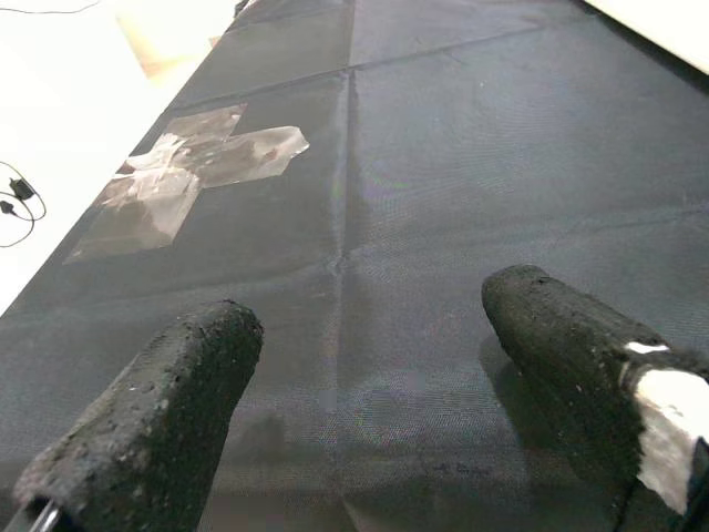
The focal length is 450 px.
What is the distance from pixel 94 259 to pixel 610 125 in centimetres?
24.9

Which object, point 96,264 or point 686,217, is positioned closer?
point 686,217

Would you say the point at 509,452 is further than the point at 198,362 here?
Yes

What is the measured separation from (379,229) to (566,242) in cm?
7.0

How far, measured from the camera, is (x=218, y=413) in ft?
0.256

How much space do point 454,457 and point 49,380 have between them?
151mm

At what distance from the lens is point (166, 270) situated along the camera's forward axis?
20.1 cm

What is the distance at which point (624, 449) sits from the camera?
0.208ft

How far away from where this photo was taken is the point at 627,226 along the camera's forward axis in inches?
6.09

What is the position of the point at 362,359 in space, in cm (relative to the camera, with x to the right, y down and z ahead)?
(0.1, 2.9, 14.1)

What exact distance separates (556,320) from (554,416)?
0.060 feet

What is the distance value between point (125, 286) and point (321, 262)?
0.300ft

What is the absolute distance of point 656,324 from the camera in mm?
126

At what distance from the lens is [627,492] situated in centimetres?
6.4

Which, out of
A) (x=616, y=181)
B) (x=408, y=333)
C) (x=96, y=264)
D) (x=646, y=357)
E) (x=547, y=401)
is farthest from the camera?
(x=96, y=264)

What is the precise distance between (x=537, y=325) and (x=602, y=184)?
11.9 centimetres

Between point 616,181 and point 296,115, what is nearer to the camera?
point 616,181

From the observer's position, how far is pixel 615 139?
192 millimetres

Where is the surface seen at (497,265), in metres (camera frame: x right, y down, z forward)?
(0.047, 0.000, 0.156)

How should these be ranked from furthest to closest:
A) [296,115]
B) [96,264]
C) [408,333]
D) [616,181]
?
1. [296,115]
2. [96,264]
3. [616,181]
4. [408,333]

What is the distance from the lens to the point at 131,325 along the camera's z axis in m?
0.181

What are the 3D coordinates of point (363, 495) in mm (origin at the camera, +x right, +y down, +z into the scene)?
(1, 58, 114)

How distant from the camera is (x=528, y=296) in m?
0.086
